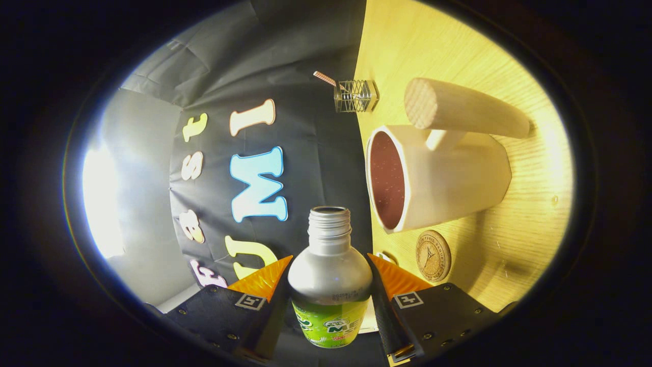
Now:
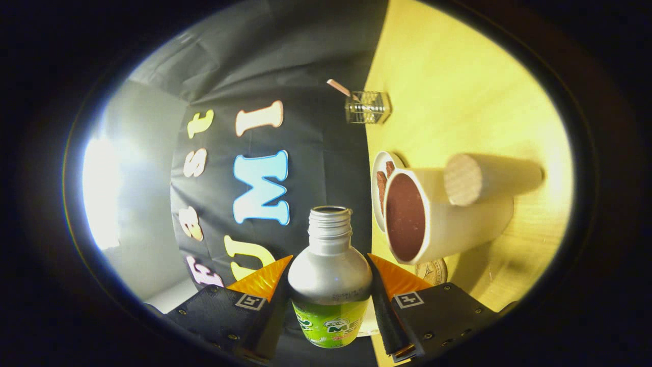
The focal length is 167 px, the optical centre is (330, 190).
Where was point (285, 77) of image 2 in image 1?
[275, 76]
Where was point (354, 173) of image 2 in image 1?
[349, 164]
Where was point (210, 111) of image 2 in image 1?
[203, 114]
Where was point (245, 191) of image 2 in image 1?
[242, 190]
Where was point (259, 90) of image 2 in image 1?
[250, 90]
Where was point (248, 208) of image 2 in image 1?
[246, 206]
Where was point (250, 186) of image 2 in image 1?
[247, 184]
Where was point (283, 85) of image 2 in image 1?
[274, 84]
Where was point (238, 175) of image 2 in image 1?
[234, 174]
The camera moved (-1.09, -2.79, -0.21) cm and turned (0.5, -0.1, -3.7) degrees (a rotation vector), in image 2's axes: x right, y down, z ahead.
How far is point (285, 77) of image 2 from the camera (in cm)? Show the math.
Same point in image 1: (275, 76)
Lens distortion: too large to triangulate
Estimated depth ≈ 65.7 cm
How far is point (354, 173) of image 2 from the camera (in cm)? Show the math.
Same point in image 1: (349, 164)
Lens distortion: small
With the camera's turn undone = (349, 164) rotated by (-0.5, 0.1, 3.7) degrees = (351, 167)
Shift in y = 167 − 173 = -6 px, too small to triangulate
Estimated depth ≈ 62.1 cm
